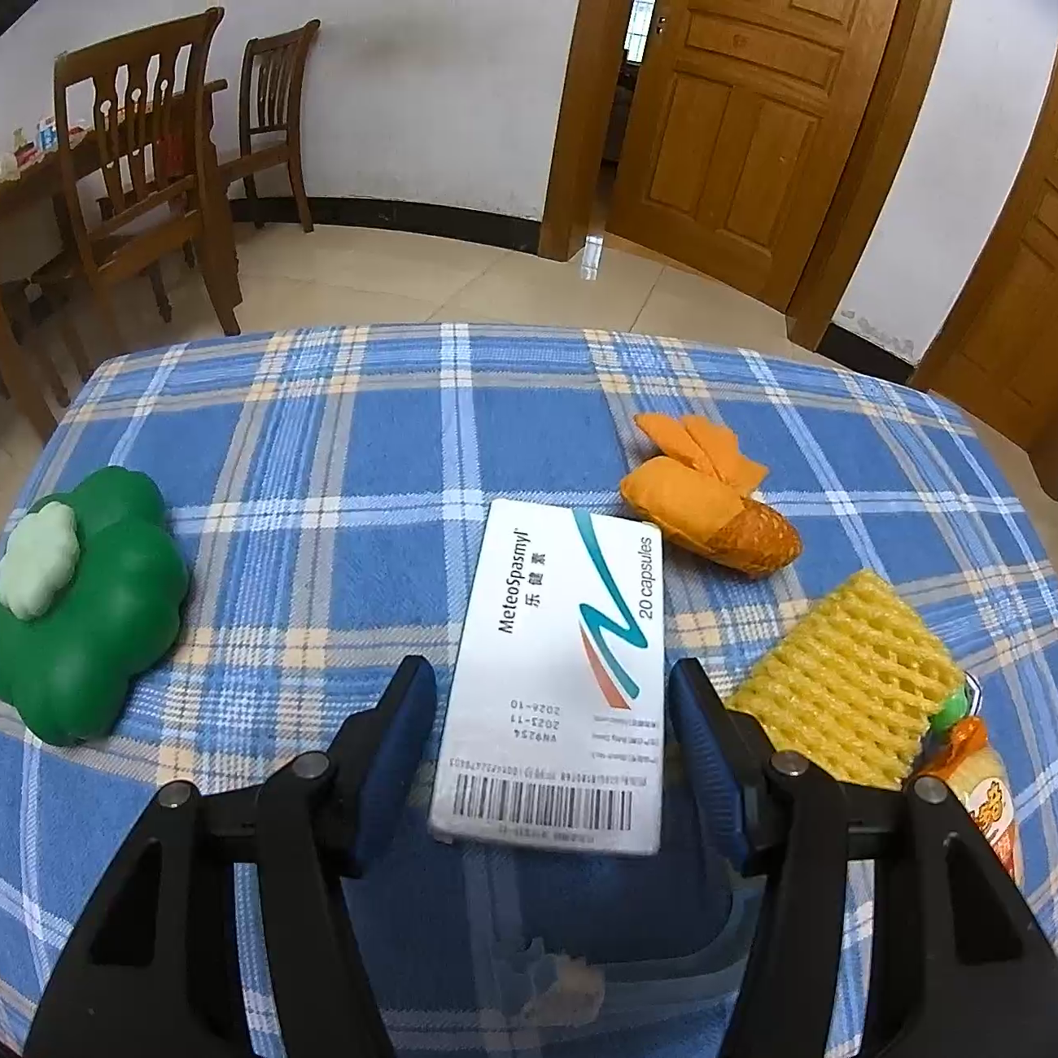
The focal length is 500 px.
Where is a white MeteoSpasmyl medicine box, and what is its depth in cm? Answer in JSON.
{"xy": [553, 736], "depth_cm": 10.2}
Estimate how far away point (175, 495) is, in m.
0.146
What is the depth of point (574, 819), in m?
0.092
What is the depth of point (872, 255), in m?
1.104
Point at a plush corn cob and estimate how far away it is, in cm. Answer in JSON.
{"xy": [850, 688], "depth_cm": 11.6}
